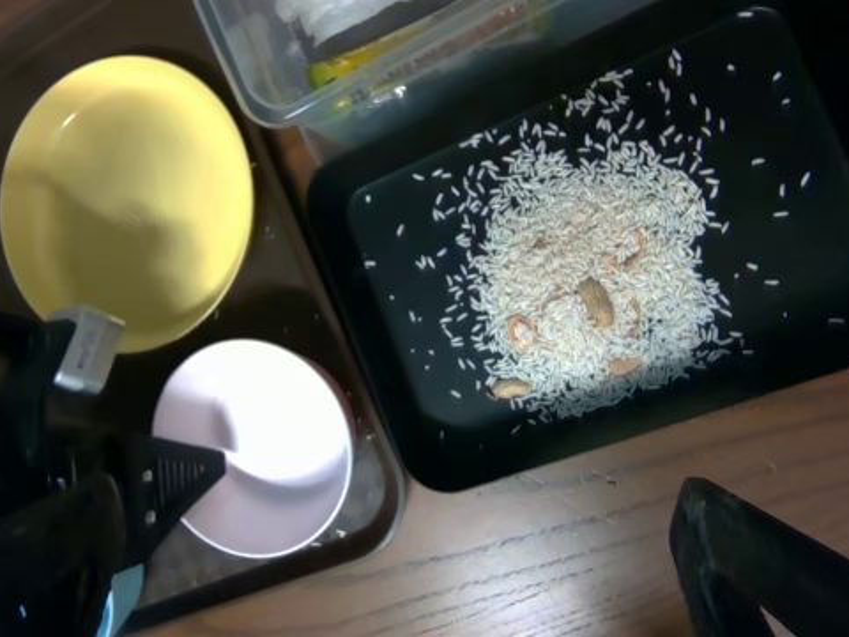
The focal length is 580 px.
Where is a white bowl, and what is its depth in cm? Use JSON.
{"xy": [250, 404], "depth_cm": 35.5}
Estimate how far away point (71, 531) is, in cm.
8.1
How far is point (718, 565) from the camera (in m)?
0.081
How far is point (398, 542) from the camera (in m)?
0.345
